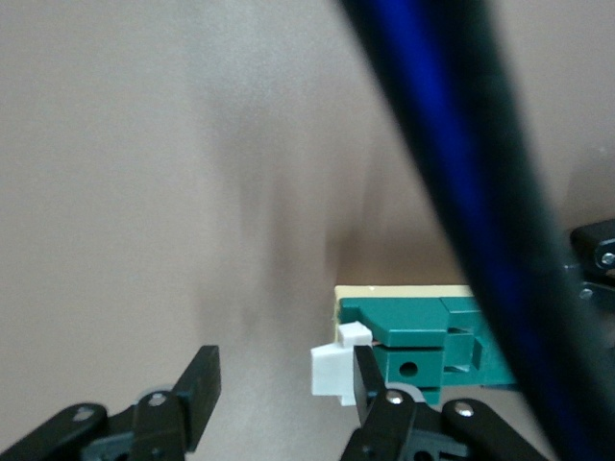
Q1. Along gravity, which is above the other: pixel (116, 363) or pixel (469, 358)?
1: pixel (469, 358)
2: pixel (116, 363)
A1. 1: pixel (469, 358)

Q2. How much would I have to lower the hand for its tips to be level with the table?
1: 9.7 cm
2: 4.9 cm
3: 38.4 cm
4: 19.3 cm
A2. 2: 4.9 cm

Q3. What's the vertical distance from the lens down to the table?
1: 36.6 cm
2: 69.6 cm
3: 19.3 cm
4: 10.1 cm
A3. 3: 19.3 cm

